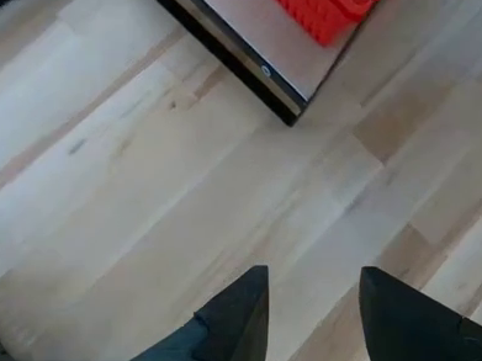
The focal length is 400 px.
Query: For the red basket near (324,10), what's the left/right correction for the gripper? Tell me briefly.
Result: About 0.5 inches right.
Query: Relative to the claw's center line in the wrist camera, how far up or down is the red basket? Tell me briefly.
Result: Moving 3.6 inches up aligns it.
